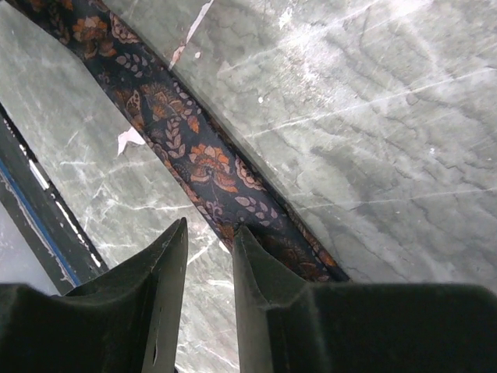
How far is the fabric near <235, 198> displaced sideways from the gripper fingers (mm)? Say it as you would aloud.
Twelve millimetres to the right.
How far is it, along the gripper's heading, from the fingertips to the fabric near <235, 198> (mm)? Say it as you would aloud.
Twelve millimetres.
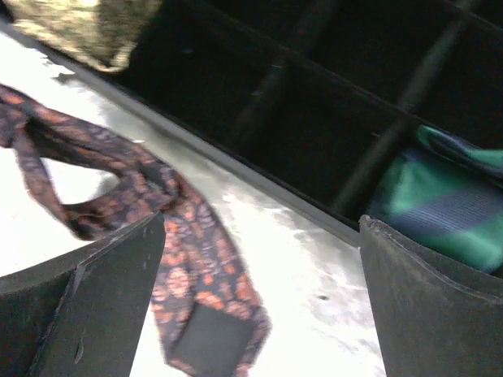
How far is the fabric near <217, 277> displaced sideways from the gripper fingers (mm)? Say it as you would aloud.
Thirty-five millimetres to the left.
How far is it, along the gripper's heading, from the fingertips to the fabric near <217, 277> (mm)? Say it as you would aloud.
Thirty-one millimetres.
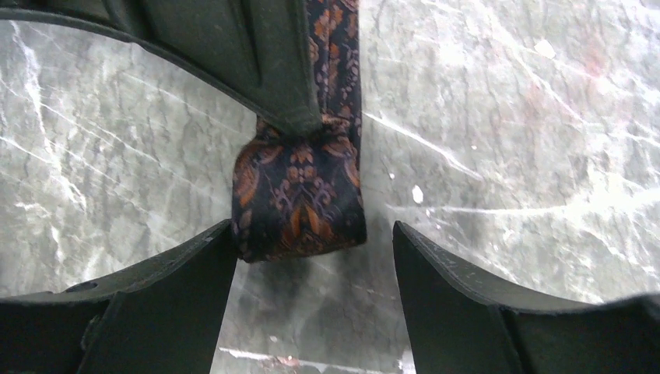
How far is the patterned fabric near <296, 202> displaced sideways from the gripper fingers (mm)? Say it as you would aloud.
Five millimetres to the left.
